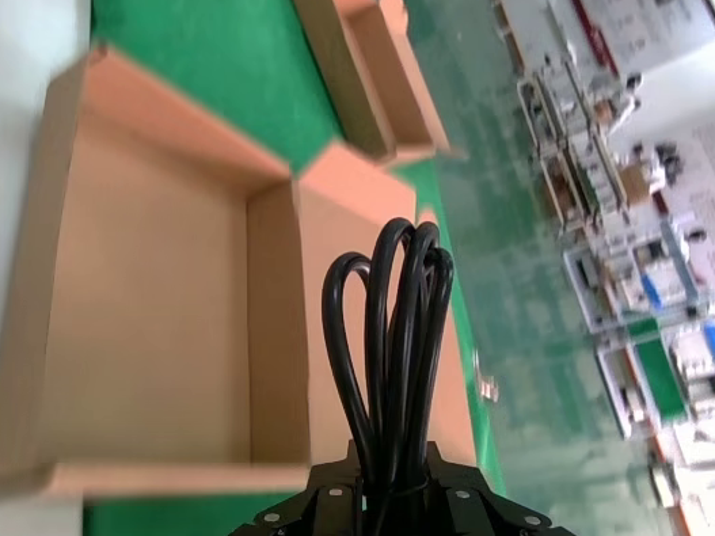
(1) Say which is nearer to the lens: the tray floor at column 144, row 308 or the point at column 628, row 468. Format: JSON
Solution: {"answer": "tray floor at column 144, row 308"}
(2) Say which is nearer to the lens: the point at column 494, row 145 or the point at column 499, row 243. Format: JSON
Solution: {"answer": "point at column 499, row 243"}
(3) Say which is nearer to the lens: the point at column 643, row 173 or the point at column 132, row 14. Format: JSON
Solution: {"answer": "point at column 132, row 14"}
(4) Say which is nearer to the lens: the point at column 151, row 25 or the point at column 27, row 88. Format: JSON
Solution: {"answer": "point at column 27, row 88"}
